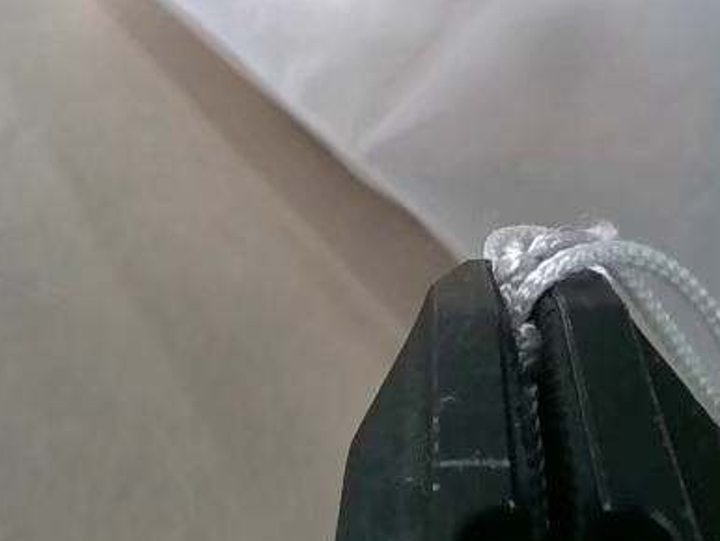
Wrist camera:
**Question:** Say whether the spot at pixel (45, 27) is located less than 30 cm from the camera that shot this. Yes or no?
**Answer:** yes

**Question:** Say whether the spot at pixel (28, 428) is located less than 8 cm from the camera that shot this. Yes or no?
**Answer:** no

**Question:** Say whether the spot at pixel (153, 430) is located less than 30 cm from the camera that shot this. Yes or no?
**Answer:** yes

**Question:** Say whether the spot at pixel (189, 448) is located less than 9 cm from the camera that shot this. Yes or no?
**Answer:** no

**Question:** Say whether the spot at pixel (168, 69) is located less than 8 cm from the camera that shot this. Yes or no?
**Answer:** no

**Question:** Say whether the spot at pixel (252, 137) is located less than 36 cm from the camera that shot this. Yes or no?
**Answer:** yes

